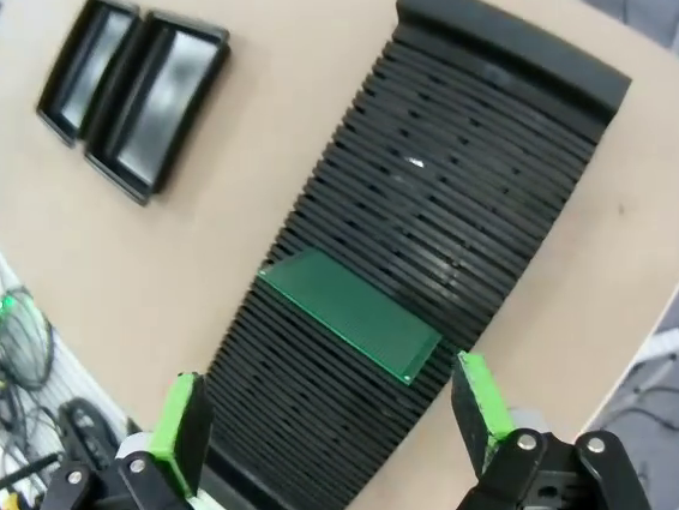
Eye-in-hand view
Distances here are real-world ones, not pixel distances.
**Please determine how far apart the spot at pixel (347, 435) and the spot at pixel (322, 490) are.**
6.6 cm

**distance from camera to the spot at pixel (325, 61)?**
35.7 cm

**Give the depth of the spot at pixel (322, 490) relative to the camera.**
34.9 cm

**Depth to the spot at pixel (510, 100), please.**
28.5 cm

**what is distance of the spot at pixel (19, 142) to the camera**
54.7 cm

